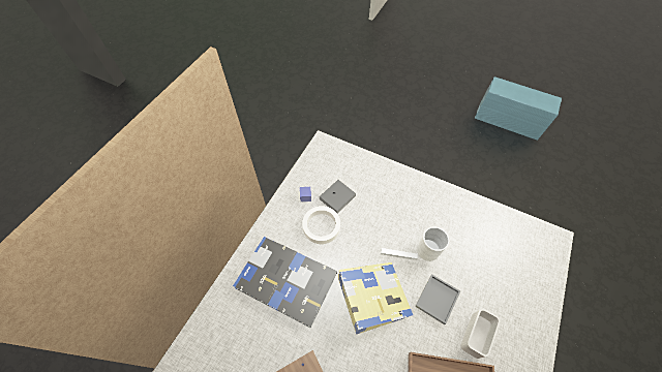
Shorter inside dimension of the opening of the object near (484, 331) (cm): 4.1
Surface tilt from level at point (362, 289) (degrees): 26
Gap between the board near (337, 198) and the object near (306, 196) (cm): 2.2
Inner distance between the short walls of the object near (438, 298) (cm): 8.1
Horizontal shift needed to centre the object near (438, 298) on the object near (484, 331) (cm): 11.1
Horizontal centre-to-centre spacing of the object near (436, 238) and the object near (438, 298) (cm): 12.4
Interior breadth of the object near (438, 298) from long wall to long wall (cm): 6.7
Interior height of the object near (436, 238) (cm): 7.3
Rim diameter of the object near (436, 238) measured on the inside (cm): 5.7
